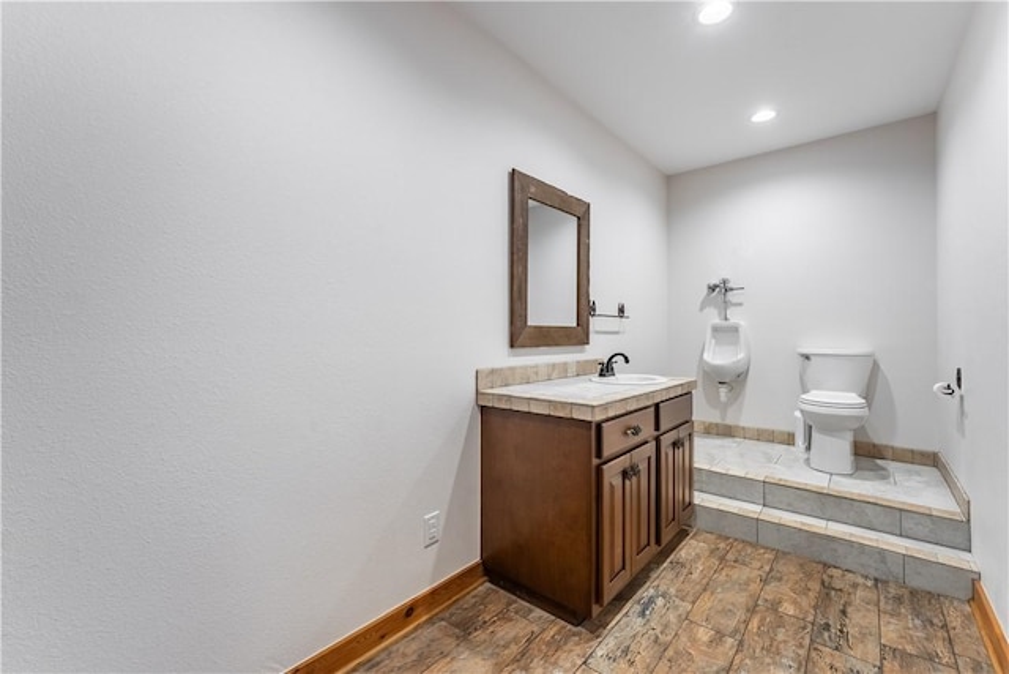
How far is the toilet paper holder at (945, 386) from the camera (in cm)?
198.7
